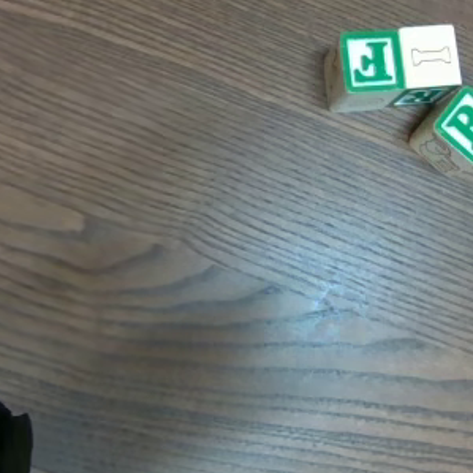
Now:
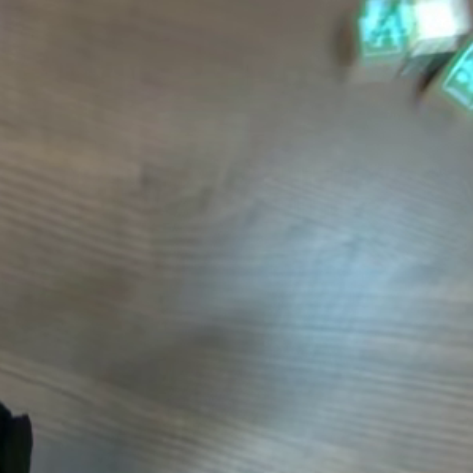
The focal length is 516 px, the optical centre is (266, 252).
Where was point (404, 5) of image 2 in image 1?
[390, 48]
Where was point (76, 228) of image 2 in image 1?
[3, 288]
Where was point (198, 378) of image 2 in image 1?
[140, 465]
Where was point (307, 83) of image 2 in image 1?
[279, 125]
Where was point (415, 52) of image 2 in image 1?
[401, 101]
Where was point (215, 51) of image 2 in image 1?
[174, 85]
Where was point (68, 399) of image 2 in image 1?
out of view
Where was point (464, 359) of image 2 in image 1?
[441, 444]
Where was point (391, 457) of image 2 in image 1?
out of view
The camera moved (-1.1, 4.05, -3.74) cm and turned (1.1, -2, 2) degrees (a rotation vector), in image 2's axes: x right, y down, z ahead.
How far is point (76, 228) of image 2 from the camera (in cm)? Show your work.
Match in image 1: (3, 288)
Lens distortion: small
Corrected for the turn = (3, 288) rotated by (-1.1, 2, -2) degrees = (26, 306)
Disparity in y = 306 - 228 = 78 px
Pixels from centre = 306 - 252 = 54 px
Depth = (focal length × move down - pixels from centre × move ahead) / disparity = (516 × 4.05 - 54 × (-3.74)) / 78 = (2089.8 - (-201.96)) / 78 = 2291.76 / 78 = 29.4 cm
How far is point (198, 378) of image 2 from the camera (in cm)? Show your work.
Match in image 1: (140, 465)
Lens distortion: small
Corrected for the turn = (140, 465) rotated by (-1.1, 2, -2) degrees = (166, 479)
Disparity in y = 479 - 378 = 101 px
Pixels from centre = 479 - 252 = 227 px
Depth = (focal length × move down - pixels from centre × move ahead) / disparity = (516 × 4.05 - 227 × (-3.74)) / 101 = (2089.8 - (-848.98)) / 101 = 2938.78 / 101 = 29.1 cm
